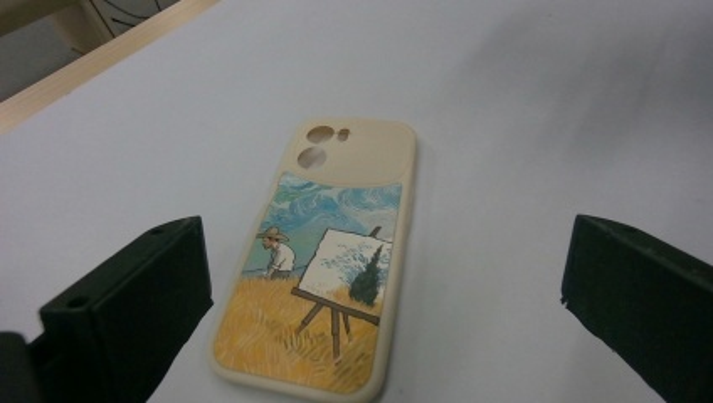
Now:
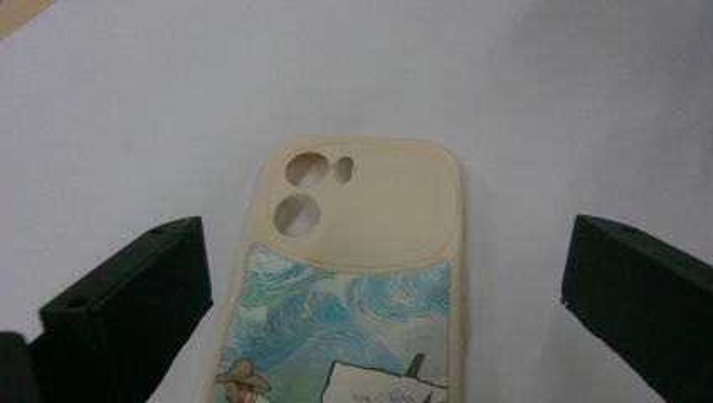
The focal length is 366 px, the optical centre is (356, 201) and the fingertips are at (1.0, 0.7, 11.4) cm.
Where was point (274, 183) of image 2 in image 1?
[299, 142]
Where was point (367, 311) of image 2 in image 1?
[349, 205]
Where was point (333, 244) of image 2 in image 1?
[333, 172]
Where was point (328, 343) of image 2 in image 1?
[325, 219]
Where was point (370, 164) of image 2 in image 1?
[360, 132]
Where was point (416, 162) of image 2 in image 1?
[389, 132]
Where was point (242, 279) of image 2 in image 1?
[276, 189]
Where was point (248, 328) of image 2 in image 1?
[277, 212]
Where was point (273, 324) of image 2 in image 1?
[293, 210]
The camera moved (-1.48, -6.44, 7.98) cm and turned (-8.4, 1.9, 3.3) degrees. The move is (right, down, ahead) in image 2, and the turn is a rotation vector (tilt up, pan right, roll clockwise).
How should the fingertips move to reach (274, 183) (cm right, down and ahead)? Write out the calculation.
Same point in image 1: (299, 142)
Lens distortion: small
With the camera's turn undone = (299, 142) rotated by (8.4, -1.9, -3.3) degrees = (279, 89)
Disparity in y = 89 - 183 = -94 px
Pixels from centre = 89 - 201 = -112 px
Depth = (focal length * move down - pixels from centre * move ahead) / disparity = (366 * (-6.44) - (-112) * 7.98) / (-94) = (-2357.04 - (-893.76)) / (-94) = -1463.28 / (-94) = 15.6 cm
Right of the camera = (x - centre x) * depth / focal length = (274 - 356) * 15.6 / 366 = -3.5 cm
Down from the camera = (y - centre y) * depth / focal length = (183 - 201) * 15.6 / 366 = -0.8 cm
From the fingertips = (right, down, depth) - fingertips = (-3.5, -0.8, 15.6) - (1.0, 0.7, 11.4) = (-4.5, -1.5, 4.2) cm
Would the fingertips close on that exact spot? no
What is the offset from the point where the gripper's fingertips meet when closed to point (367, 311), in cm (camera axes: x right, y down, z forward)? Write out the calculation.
Same point in image 1: (349, 205)
Lens distortion: small
With the camera's turn undone = (349, 205) rotated by (8.4, -1.9, -3.3) degrees = (335, 152)
Disparity in y = 152 - 311 = -159 px
Pixels from centre = 152 - 201 = -49 px
Depth = (focal length * move down - pixels from centre * move ahead) / disparity = (366 * (-6.44) - (-49) * 7.98) / (-159) = (-2357.04 - (-391.02)) / (-159) = -1966.02 / (-159) = 12.4 cm
Right of the camera = (x - centre x) * depth / focal length = (367 - 356) * 12.4 / 366 = 0.4 cm
Down from the camera = (y - centre y) * depth / focal length = (311 - 201) * 12.4 / 366 = 3.7 cm
From the fingertips = (right, down, depth) - fingertips = (0.4, 3.7, 12.4) - (1.0, 0.7, 11.4) = (-0.6, 3.0, 1.0) cm
Would the fingertips close on that exact spot? no
